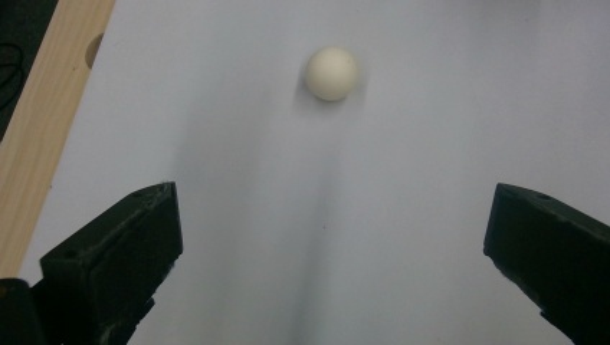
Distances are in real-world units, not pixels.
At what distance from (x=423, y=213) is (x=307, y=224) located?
86 millimetres

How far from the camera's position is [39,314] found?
55 millimetres

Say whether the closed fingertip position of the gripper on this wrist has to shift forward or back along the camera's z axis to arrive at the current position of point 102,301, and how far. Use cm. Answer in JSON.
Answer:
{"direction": "back", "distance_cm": 5.5}

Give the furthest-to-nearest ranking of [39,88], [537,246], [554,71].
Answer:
[39,88]
[554,71]
[537,246]

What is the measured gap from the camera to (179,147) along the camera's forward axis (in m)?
0.273

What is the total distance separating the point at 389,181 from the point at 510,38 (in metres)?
0.154

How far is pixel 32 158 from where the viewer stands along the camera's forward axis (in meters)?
0.314

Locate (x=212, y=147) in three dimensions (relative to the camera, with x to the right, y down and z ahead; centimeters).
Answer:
(-8.0, -2.2, 26.8)

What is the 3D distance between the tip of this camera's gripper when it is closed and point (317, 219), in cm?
12.8

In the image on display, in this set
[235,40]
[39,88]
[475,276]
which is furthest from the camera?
[39,88]

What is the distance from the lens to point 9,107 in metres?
1.187

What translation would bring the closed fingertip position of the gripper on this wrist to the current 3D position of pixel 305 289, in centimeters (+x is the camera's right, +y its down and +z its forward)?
(-0.9, 7.8, 11.4)

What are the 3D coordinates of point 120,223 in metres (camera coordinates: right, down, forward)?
(-0.039, 0.011, 0.066)

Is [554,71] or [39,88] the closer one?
[554,71]

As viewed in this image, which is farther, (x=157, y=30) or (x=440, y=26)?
(x=157, y=30)

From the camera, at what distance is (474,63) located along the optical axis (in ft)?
0.816

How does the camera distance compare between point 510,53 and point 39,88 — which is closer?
point 510,53

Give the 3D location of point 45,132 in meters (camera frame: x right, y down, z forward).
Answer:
(-0.268, -0.041, 0.320)

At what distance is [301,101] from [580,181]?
212 millimetres

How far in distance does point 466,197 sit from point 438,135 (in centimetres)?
5.1

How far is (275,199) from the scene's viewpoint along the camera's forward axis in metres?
0.248

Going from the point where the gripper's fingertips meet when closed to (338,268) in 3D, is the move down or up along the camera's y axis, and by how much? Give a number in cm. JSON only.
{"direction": "down", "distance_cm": 6.2}

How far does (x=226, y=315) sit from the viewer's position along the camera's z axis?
9.14 inches

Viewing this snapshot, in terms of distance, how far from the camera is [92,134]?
0.291 metres

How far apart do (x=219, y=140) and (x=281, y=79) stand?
2.96 inches

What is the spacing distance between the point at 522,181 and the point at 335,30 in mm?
192

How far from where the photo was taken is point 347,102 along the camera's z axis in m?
0.258
